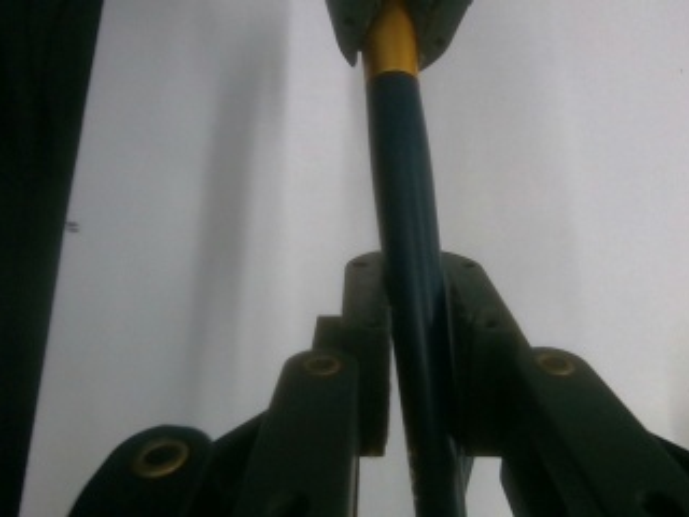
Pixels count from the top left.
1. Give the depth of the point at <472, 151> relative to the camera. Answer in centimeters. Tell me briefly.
The range from the camera to the point at <472, 151> is 21.4 centimeters.
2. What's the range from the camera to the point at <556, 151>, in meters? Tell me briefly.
The camera sees the point at <556, 151> at a depth of 0.241 meters.
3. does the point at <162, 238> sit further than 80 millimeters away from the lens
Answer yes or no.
yes
